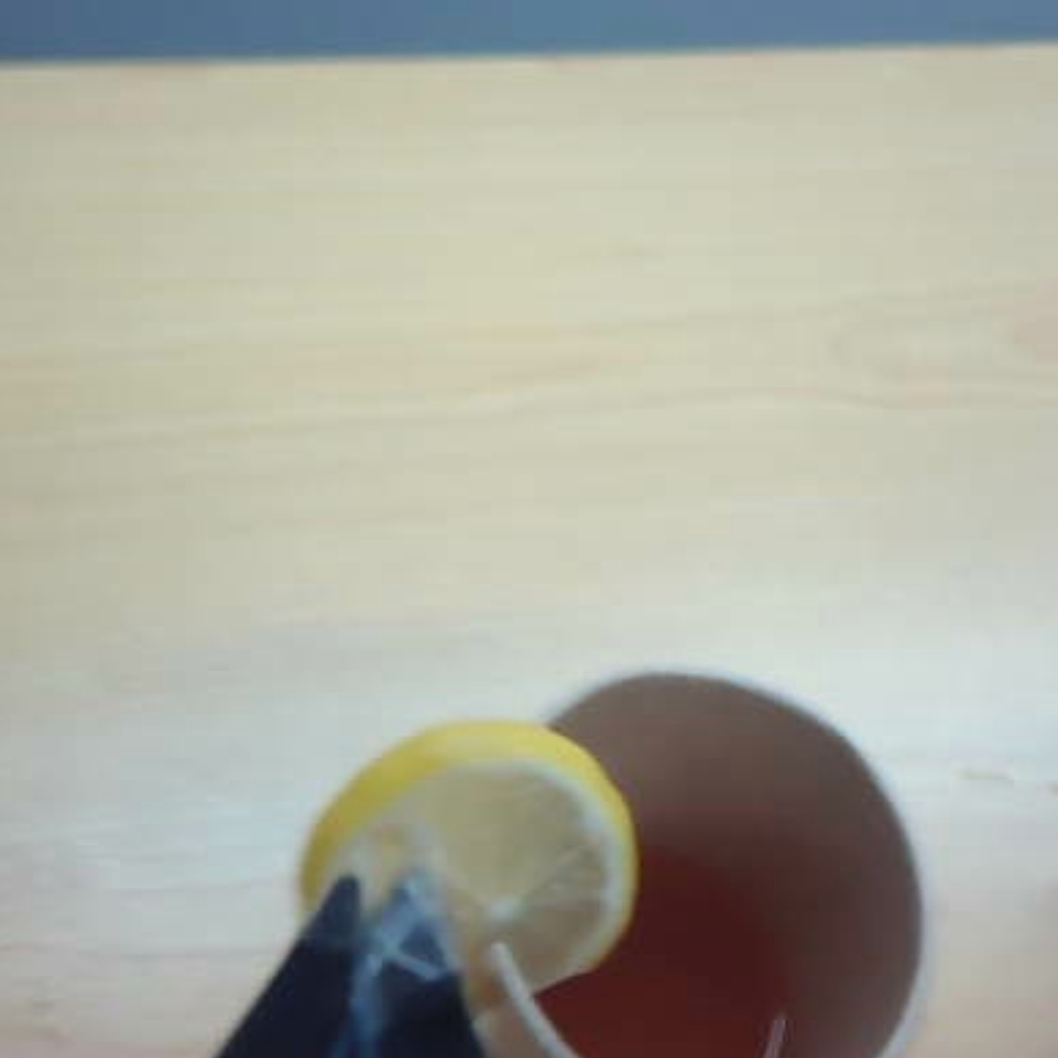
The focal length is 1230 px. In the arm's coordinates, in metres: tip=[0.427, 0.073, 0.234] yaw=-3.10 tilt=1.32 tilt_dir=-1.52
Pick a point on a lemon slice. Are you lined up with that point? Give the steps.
Lemon slice: at (497, 811)
Spot straight below the gripper: below the picture
Gap right in the picture ~ 0.010 m
Gap up in the picture ~ 0.054 m
Picture right, in the arm's axes = (cos(yaw), sin(yaw)) = (cos(-3.10), sin(-3.10)) = (-0.999, -0.042)
Picture up, in the arm's axes = (-sin(yaw), cos(yaw)) = (0.042, -0.999)
Move = gap right * picture right + gap up * picture up = 0.010 * (-0.999, -0.042) + 0.054 * (0.042, -0.999) = (-0.008, -0.054) m
New position = tip + move = (0.427, 0.073) + (-0.008, -0.054) = (0.419, 0.019) m
Distance to move = sqrt((-0.008)**2 + (-0.054)**2) = 0.055 m
Lined up (within 0.02 m)? 0.055 >= 0.02, so no
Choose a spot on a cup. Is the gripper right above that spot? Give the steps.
Cup: at (770, 961)
Spot straight below the gripper: below the picture
Gap right in the picture ~ 0.065 m
Gap up in the picture ~ 0.065 m
Picture right, in the arm's axes = (cos(yaw), sin(yaw)) = (cos(-3.10), sin(-3.10)) = (-0.999, -0.042)
Picture up, in the arm's axes = (-sin(yaw), cos(yaw)) = (0.042, -0.999)
Move = gap right * picture right + gap up * picture up = 0.065 * (-0.999, -0.042) + 0.065 * (0.042, -0.999) = (-0.062, -0.068) m
New position = tip + move = (0.427, 0.073) + (-0.062, -0.068) = (0.365, 0.005) m
Distance to move = sqrt((-0.062)**2 + (-0.068)**2) = 0.092 m
Lined up (within 0.02 m)? 0.092 >= 0.02, so no
